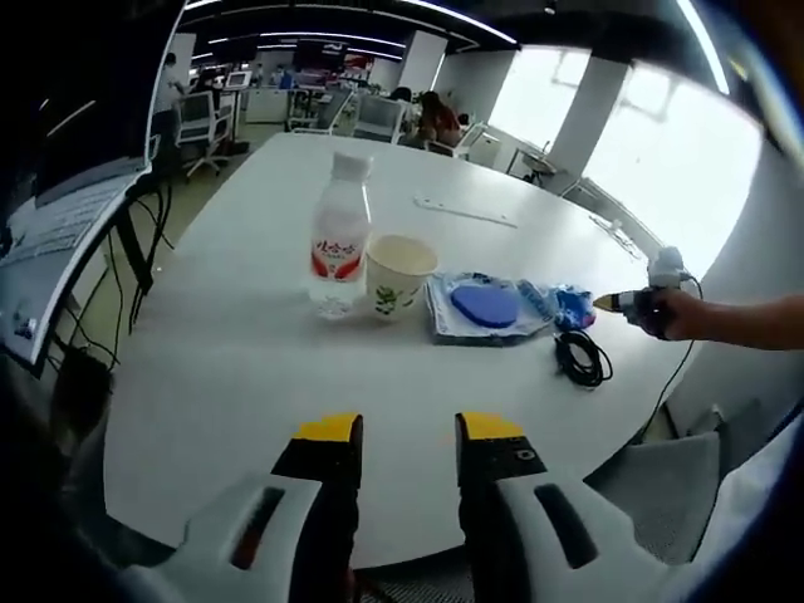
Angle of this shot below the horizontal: 44 deg
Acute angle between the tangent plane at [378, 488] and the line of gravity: 90 deg
